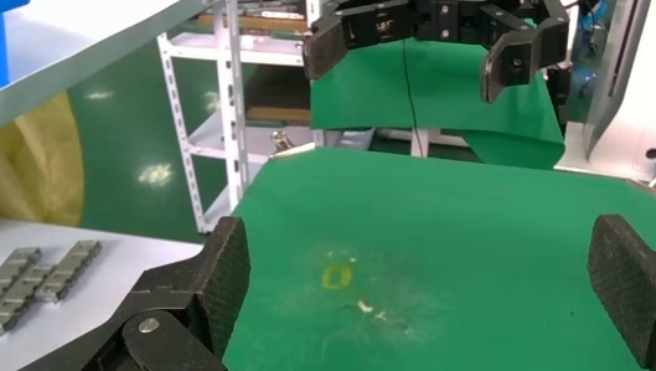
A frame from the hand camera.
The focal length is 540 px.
the depth at the point at (155, 72)? I need it in m. approximately 3.12 metres
Looking at this photo, would you say the point at (196, 88) is nearer to the camera than the point at (359, 297)? nope
What's the z-distance of the point at (463, 365) from the camera? I need it in m. approximately 0.48 metres
